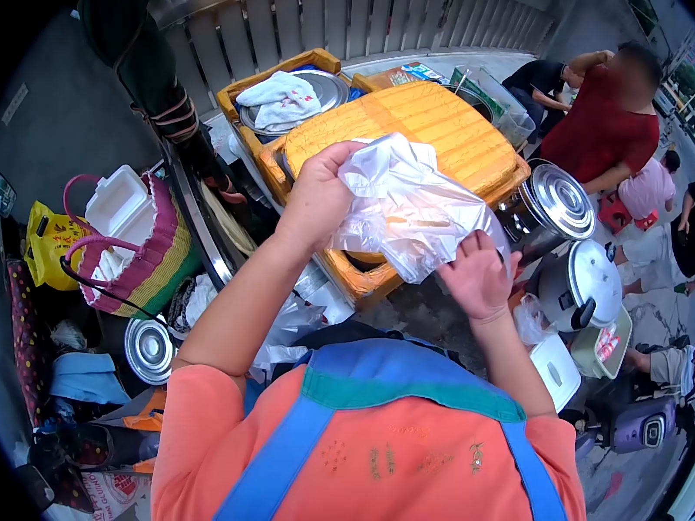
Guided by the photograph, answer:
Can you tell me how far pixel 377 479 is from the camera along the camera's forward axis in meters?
0.15

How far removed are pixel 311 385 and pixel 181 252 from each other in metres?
0.49

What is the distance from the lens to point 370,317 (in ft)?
4.45

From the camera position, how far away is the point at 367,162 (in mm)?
220

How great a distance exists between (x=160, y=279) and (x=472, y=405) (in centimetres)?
65.0

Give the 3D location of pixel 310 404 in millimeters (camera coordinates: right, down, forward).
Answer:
(-35, 123, 204)

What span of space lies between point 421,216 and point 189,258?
0.56 m

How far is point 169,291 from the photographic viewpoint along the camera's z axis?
57.1 centimetres

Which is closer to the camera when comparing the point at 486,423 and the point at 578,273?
the point at 486,423

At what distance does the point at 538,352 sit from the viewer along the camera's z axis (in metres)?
0.80

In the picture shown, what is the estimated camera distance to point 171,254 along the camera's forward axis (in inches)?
20.12

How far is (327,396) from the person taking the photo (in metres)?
0.22

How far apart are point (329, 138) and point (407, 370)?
48.8 cm

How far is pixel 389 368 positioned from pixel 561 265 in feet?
3.34

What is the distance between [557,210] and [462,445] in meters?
0.79

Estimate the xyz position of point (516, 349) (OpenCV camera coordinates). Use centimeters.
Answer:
(23.9, 12.6, 31.1)

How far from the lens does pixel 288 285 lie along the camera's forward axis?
27.8cm

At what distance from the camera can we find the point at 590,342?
73.2cm

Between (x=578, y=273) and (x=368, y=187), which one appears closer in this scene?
(x=368, y=187)

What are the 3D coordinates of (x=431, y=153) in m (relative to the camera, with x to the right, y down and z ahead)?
(0.157, -0.210, 0.470)
